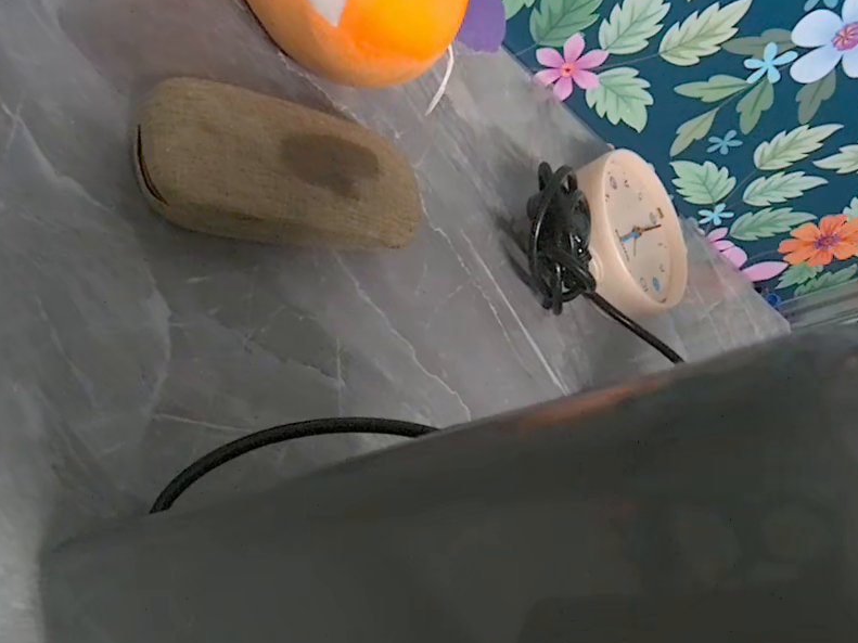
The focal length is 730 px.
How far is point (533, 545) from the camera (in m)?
0.100
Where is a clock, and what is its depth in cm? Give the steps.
Location: (635, 223)
Edge pixels: (621, 150), (647, 315)
Apparent span = √((647 − 621)² + (315 − 150)²) = 167 px
Physical span ≈ 13.1 cm
Distance = focal length × physical span ÷ apparent span = 730 × 13.1 ÷ 167 = 57.3 cm
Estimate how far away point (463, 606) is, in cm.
10.9
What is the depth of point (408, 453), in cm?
12.6
